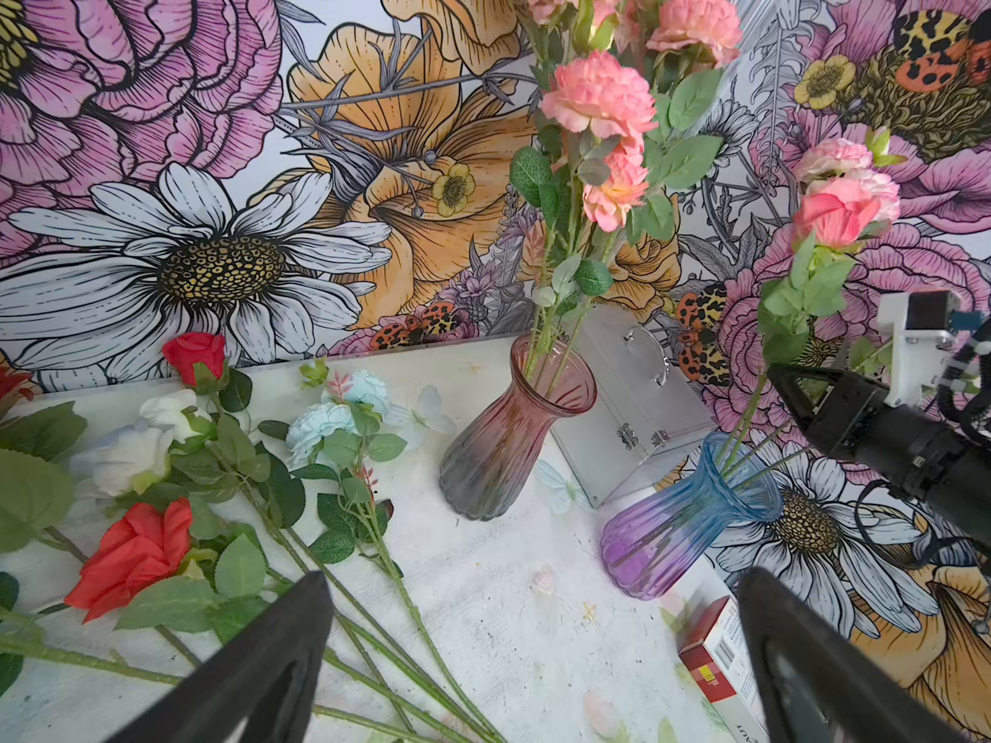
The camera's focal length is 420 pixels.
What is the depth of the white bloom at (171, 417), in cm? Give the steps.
Real span ≈ 4.5 cm
Edge pixels: (165, 396), (179, 442)
Apparent span = sqrt((179 - 165)^2 + (442 - 396)^2) = 48 px
Depth = focal length * real span / apparent span = 420 * 4.5 / 48 = 39.4 cm
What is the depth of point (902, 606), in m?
0.561
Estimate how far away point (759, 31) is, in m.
0.591
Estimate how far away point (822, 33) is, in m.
0.544
